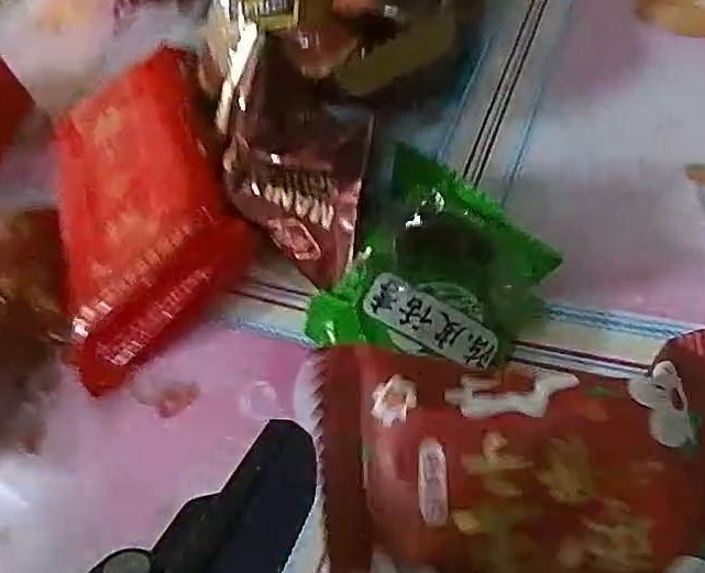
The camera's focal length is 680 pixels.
- What depth does the camera see pixel <349, 552> at? Reply in plain English.
- The camera is 10.8 cm from pixel <349, 552>.
- Given pixel <403, 153> and pixel <451, 153>, return the one closer to the camera. Reply in plain English.
- Pretty sure it's pixel <403, 153>.
- How much distance lies between pixel <403, 153> and pixel <404, 275>, point to point? Reply in plain English.
- approx 2.9 cm
